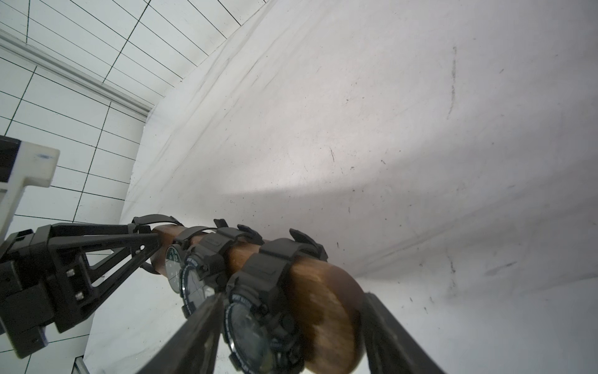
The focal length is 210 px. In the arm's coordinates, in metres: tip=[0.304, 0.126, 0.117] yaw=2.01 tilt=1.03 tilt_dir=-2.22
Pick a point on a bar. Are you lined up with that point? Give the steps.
Bar: at (323, 307)
Going straight down, the gripper lands at: (303, 304)
Gap right in the picture ≈ 0.009 m
Gap up in the picture ≈ -0.001 m
Picture right, in the arm's axes = (cos(yaw), sin(yaw)) = (cos(2.01), sin(2.01)) = (-0.425, 0.905)
Picture up, in the arm's axes = (-sin(yaw), cos(yaw)) = (-0.905, -0.425)
Move = gap right * picture right + gap up * picture up = 0.009 * (-0.425, 0.905) + (-0.001) * (-0.905, -0.425) = (-0.003, 0.009) m
Goal = tip + move = (0.304, 0.126) + (-0.003, 0.009) = (0.301, 0.135) m
Distance to move = sqrt((-0.003)^2 + 0.009^2) = 0.009 m
Lined up (within 0.02 m)? 0.009 < 0.02, so yes
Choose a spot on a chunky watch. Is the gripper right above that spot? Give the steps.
Chunky watch: at (256, 323)
Going straight down, the gripper lands at: (303, 304)
Gap right in the picture ≈ -0.020 m
Gap up in the picture ≈ -0.008 m
Picture right, in the arm's axes = (cos(yaw), sin(yaw)) = (cos(2.01), sin(2.01)) = (-0.425, 0.905)
Picture up, in the arm's axes = (-sin(yaw), cos(yaw)) = (-0.905, -0.425)
Move = gap right * picture right + gap up * picture up = -0.020 * (-0.425, 0.905) + (-0.008) * (-0.905, -0.425) = (0.016, -0.015) m
Goal = tip + move = (0.304, 0.126) + (0.016, -0.015) = (0.320, 0.111) m
Distance to move = sqrt(0.016^2 + (-0.015)^2) = 0.022 m
Lined up (within 0.02 m)? 0.022 >= 0.02, so no
